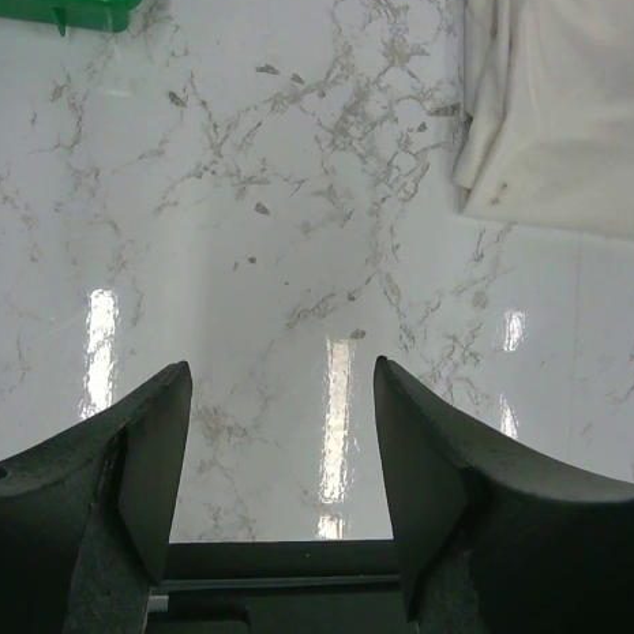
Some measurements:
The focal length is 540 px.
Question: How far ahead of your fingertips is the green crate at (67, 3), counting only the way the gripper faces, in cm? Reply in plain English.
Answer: Moving straight along its axis, the tool tip reaches the level of the green crate at (67, 3) after 21.3cm.

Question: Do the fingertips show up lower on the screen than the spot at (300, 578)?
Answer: No.

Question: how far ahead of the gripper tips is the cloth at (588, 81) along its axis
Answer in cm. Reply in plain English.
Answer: The remaining forward travel before the fingers are even with the cloth at (588, 81) is 30.0cm.

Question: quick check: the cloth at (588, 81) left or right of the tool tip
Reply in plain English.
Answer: Relative to the gripper, the cloth at (588, 81) is on the right.

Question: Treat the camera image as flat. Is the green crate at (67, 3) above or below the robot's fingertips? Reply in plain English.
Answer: In the camera image, the green crate at (67, 3) is above the robot's fingertips.

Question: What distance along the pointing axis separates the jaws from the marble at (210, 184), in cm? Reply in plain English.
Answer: Along the tool axis, the marble at (210, 184) sits beyond the tool tip by 19.8cm.

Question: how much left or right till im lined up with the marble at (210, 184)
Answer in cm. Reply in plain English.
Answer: Seen from the wrist camera, the marble at (210, 184) is offset from the fingertips by 4.6cm to the left.

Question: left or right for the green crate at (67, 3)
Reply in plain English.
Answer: To center on the green crate at (67, 3), the arm must translate left.

